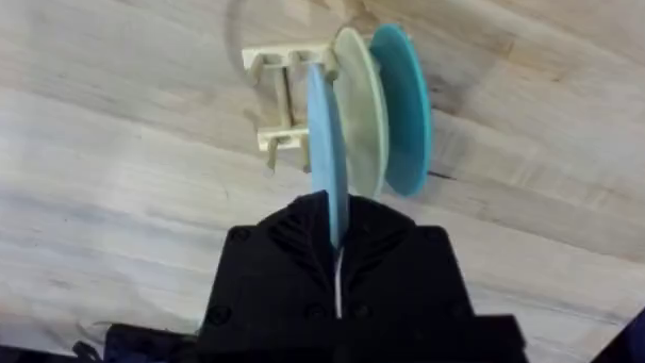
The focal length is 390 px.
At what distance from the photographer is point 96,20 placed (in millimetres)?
285

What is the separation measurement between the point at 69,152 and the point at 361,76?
26.3cm

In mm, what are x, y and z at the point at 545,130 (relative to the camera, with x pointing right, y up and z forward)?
(200, 46, 343)

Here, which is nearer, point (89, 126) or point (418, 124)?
point (418, 124)

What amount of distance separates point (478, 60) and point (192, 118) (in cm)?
23.9

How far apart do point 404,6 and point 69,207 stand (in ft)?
1.108

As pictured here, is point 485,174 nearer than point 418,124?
No

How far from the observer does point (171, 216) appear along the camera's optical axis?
37.0cm

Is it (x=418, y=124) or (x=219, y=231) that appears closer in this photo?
(x=418, y=124)

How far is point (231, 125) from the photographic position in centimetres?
32.9

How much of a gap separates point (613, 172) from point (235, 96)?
1.186ft

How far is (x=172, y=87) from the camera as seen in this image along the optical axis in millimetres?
311

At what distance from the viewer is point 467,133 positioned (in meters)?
0.341

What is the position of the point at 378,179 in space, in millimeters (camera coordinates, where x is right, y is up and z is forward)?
(33, 1, 227)

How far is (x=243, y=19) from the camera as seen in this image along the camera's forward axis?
0.948ft

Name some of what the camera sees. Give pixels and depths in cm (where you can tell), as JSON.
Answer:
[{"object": "wooden dish rack", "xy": [284, 109], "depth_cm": 31.8}, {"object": "cream plate", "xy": [360, 106], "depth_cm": 23.9}, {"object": "light blue plate", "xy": [328, 149]}, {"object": "teal plate", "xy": [407, 101], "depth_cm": 22.3}]

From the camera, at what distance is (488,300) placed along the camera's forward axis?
44.6 centimetres

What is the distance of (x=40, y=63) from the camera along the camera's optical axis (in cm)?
29.8
